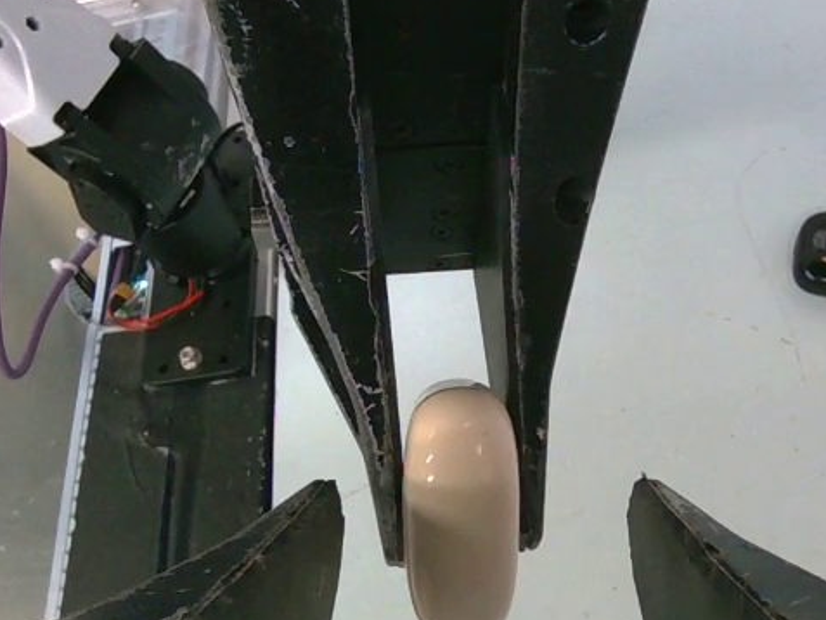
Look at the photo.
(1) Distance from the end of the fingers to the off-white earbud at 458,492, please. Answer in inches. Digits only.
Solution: 0.5
